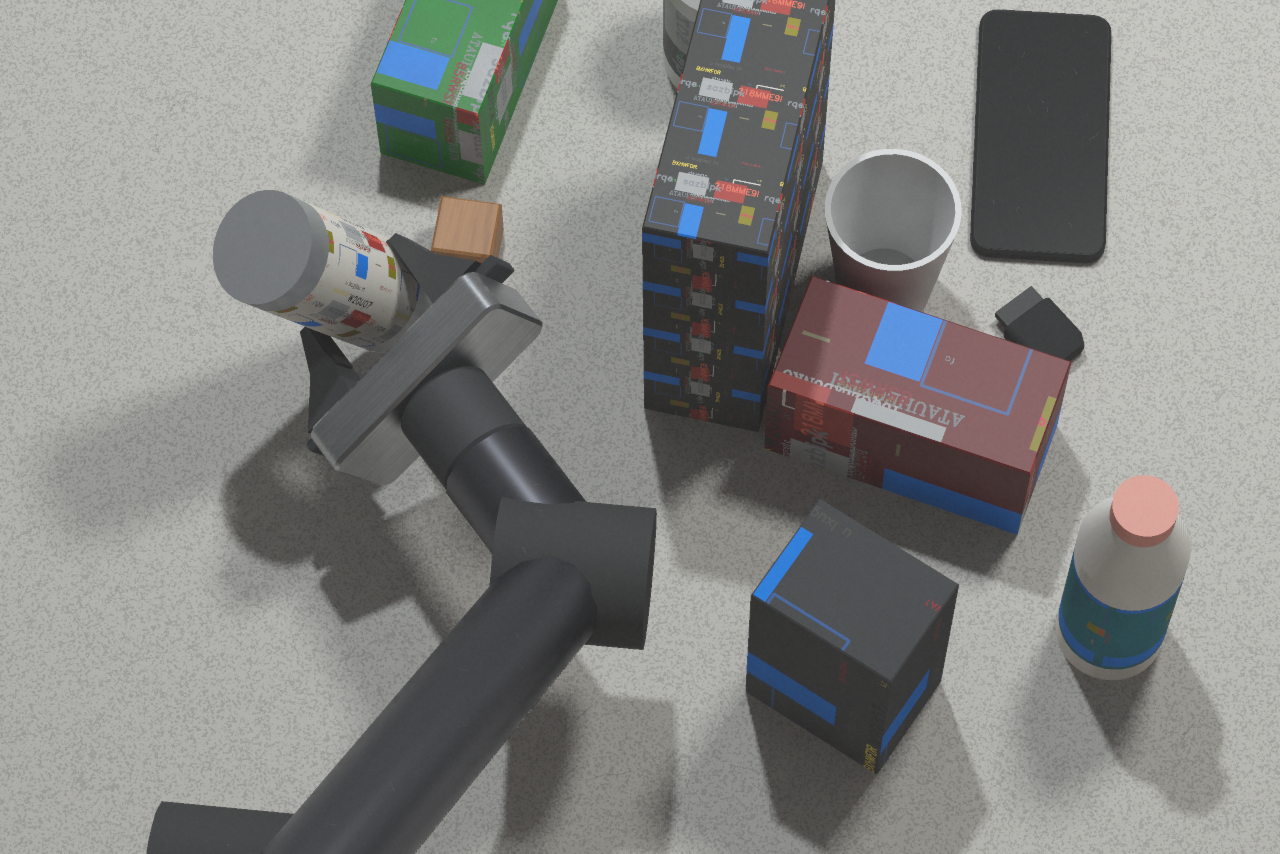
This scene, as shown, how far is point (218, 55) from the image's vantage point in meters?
2.048

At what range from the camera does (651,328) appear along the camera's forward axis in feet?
6.157

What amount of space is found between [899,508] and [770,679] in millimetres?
129

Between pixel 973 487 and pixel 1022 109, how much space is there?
0.751 ft

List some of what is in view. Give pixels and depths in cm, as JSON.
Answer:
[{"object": "cup", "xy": [892, 225], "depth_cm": 197.8}, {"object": "bottle", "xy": [316, 270], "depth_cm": 181.7}]

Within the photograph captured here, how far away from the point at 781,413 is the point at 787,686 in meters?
0.138

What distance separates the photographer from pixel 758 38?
1820mm

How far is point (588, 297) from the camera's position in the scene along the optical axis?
6.530ft

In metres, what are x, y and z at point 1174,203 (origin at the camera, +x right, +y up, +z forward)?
(0.273, 0.114, 2.010)

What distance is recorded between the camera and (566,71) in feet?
6.703

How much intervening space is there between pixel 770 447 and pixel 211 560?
0.281 metres

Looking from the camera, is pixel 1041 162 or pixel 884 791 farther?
pixel 1041 162

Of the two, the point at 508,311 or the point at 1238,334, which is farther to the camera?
the point at 1238,334

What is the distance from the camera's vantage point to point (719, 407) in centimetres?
194.2

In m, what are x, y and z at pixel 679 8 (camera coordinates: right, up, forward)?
(0.020, 0.208, 1.960)

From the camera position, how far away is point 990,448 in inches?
73.70

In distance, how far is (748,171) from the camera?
5.879 feet
